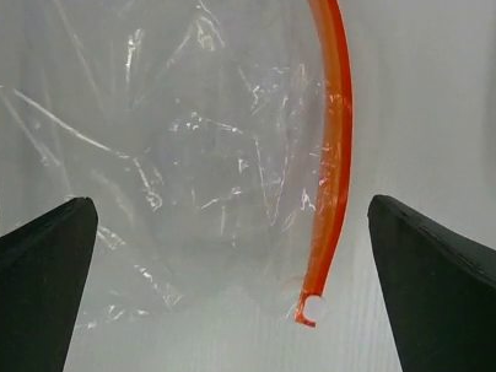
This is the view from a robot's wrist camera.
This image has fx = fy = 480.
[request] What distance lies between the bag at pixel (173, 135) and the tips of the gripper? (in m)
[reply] 0.212 meters
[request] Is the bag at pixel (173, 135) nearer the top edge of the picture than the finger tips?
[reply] yes
